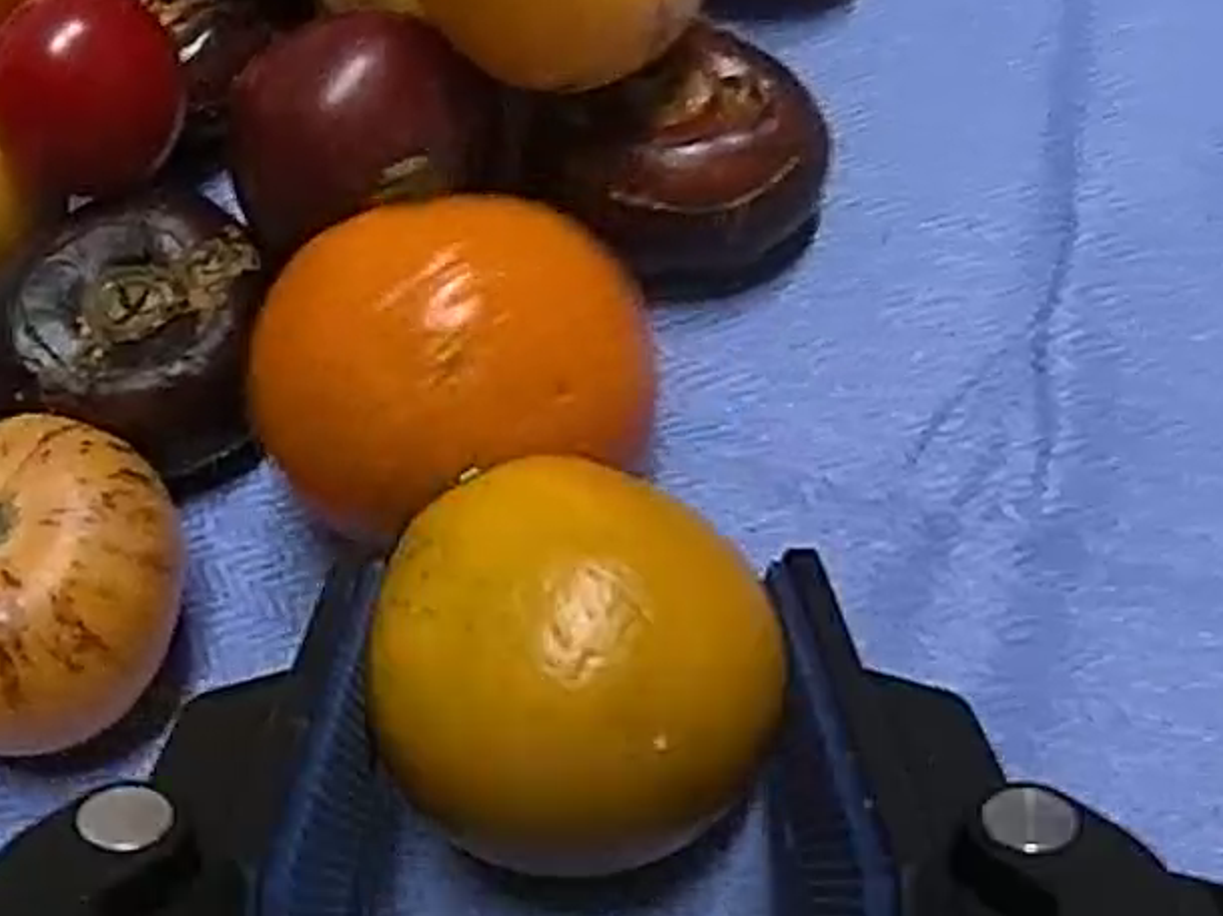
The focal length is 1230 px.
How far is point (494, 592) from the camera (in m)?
0.10
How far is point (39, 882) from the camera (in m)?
0.07
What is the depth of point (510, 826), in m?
0.10
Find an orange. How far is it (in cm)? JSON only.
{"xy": [450, 333], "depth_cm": 12.3}
